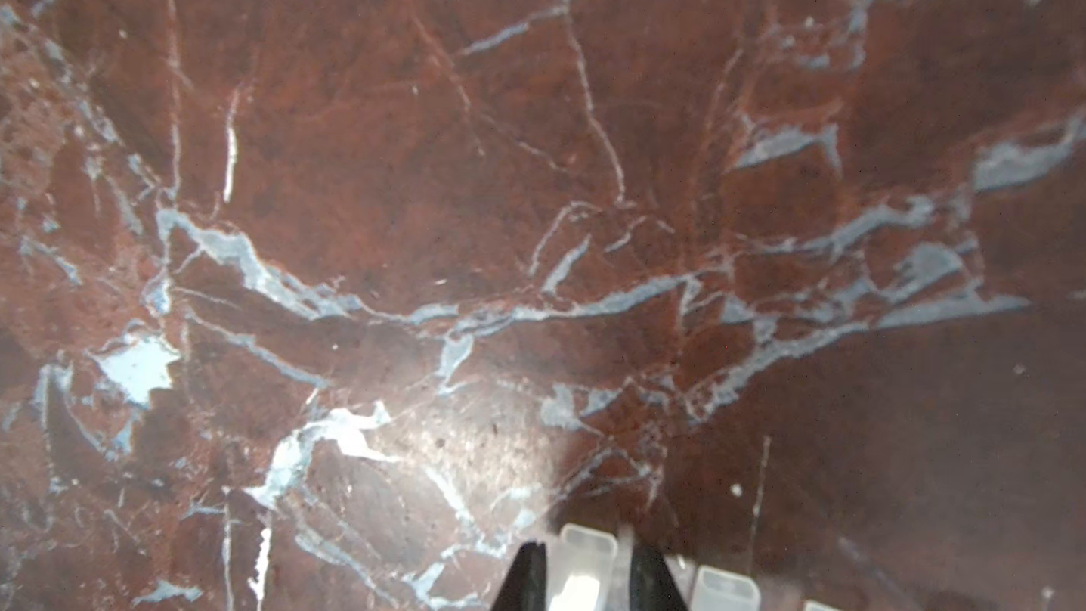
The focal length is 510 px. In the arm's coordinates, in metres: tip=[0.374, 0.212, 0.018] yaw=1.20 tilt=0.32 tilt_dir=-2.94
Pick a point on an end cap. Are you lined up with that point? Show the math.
End cap: at (578, 594)
Spot straight below the gripper: (592, 537)
Gap right in the image ≈ -0.002 m
Gap up in the image ≈ -0.011 m
Image right, in the arm's axes = (cos(yaw), sin(yaw)) = (cos(1.20), sin(1.20)) = (0.362, 0.932)
Image up, in the arm's axes = (-sin(yaw), cos(yaw)) = (-0.932, 0.362)
Move = gap right × image right + gap up × image up = -0.002 × (0.362, 0.932) + (-0.011) × (-0.932, 0.362) = (0.010, -0.006) m
Target = tip + move = (0.374, 0.212) + (0.010, -0.006) = (0.384, 0.206) m
Distance to move = √(0.010² + (-0.006)²) = 0.012 m
Lined up (within 0.02 m)? 0.012 < 0.02, so yes
